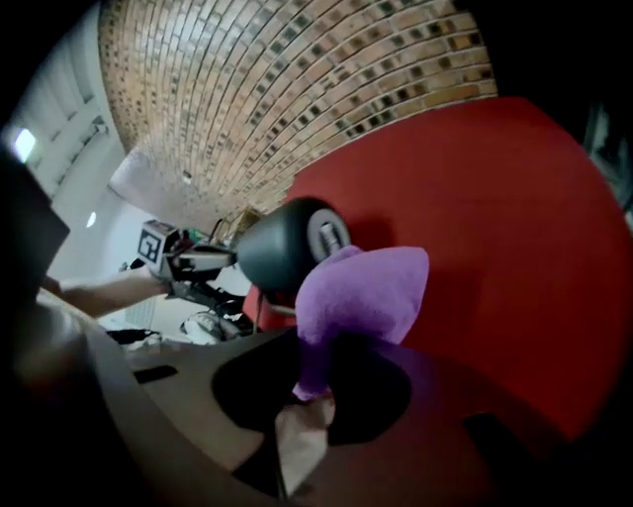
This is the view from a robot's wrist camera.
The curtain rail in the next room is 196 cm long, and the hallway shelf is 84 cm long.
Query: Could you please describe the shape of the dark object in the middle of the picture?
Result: It is rounded, roughly like a short cylinder.
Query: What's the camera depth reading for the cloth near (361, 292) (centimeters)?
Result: 9.7
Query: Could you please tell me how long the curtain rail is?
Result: 196 cm
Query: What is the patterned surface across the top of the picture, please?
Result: A brick wall
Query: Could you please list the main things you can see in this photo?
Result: Brick wall, red surface, purple cloth, dark rounded object, gripper device, an arm
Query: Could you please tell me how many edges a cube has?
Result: 12 edges
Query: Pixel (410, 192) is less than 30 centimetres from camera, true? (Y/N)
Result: Y
